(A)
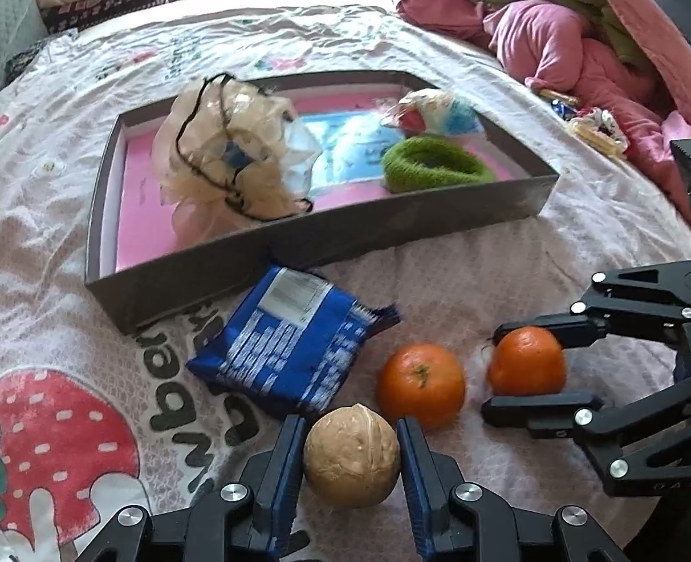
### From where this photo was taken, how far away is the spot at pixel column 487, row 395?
151mm

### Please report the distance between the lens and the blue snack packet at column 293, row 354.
129mm

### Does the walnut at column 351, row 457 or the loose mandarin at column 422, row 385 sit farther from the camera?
the loose mandarin

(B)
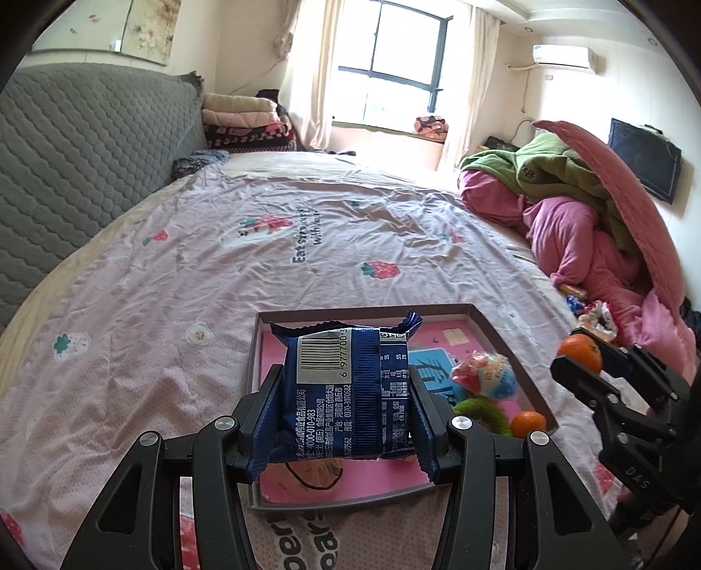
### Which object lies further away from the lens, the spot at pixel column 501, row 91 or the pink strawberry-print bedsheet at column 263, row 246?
the spot at pixel column 501, row 91

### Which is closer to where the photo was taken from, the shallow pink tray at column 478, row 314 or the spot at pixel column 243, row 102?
the shallow pink tray at column 478, row 314

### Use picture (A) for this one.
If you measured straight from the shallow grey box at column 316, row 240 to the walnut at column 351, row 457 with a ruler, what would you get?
105mm

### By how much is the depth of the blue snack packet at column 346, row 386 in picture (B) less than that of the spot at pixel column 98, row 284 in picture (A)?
27mm

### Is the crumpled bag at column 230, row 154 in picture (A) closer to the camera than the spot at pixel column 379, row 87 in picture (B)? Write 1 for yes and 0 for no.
1

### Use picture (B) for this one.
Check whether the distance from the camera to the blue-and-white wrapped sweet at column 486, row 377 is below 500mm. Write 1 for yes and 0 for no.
1

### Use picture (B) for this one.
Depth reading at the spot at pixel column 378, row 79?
2539mm

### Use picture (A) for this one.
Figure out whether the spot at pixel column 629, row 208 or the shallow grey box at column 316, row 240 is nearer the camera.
the shallow grey box at column 316, row 240

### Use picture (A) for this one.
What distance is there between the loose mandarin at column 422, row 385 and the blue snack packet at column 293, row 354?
52mm

